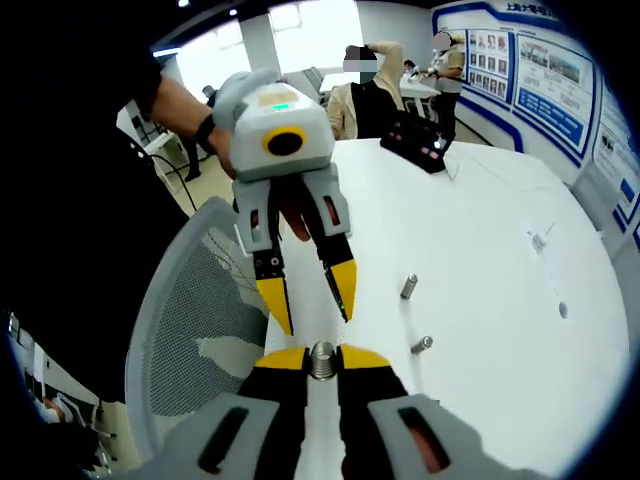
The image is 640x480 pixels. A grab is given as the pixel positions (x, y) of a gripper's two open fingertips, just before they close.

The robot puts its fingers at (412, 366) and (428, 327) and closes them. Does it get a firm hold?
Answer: Yes

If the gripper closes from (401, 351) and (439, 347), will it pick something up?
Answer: Yes

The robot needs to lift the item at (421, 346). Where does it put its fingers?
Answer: [[413, 336], [428, 357]]

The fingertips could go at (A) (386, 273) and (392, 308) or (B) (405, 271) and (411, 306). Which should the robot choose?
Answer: B

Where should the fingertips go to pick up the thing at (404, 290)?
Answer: [[397, 283], [419, 293]]

